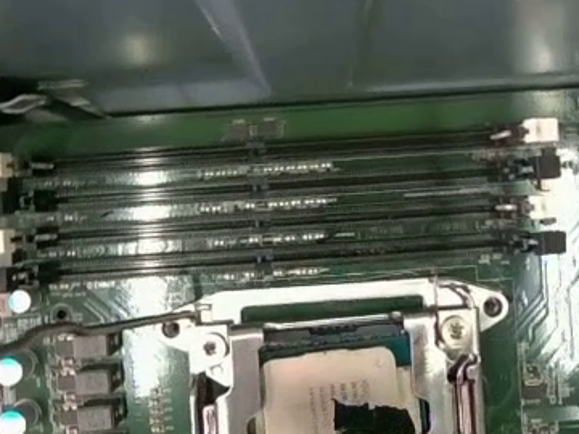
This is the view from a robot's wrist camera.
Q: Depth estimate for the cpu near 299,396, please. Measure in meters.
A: Roughly 0.182 meters.
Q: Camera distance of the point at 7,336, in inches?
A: Roughly 7.7 inches.
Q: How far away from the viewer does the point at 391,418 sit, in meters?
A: Roughly 0.155 meters.
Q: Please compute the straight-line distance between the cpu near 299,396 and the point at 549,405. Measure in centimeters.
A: Roughly 7.5 centimeters.
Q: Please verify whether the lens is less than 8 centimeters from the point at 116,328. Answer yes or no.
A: No.
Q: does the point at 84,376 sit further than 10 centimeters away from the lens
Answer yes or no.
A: Yes.
